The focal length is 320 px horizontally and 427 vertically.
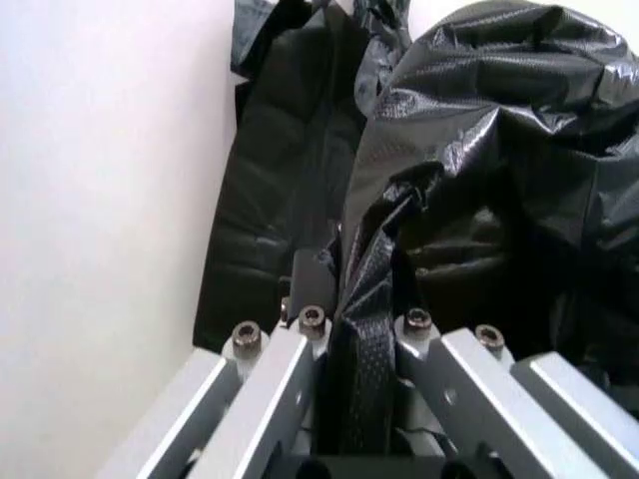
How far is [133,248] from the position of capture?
366 mm

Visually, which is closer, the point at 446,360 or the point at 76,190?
the point at 446,360

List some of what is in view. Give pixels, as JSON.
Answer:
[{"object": "garbage bag", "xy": [499, 150]}]

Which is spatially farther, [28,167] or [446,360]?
[28,167]

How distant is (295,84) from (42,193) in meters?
0.267

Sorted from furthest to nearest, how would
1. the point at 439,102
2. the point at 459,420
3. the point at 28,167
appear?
1. the point at 28,167
2. the point at 439,102
3. the point at 459,420

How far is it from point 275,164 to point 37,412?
34.2 cm

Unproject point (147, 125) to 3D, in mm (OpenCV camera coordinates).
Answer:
(-182, -93, 344)

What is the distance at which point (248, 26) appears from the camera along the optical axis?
1.073ft

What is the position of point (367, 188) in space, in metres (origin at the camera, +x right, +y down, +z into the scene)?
(0.017, -0.013, 0.109)

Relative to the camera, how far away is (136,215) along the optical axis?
14.15 inches

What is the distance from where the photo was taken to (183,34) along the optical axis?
34.0 cm

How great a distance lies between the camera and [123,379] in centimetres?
39.4

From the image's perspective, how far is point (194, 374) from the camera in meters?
0.076

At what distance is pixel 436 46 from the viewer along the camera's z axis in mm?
121

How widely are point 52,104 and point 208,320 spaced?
0.225 metres

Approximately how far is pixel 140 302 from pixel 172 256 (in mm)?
55

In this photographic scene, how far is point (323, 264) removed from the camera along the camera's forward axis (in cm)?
11.6
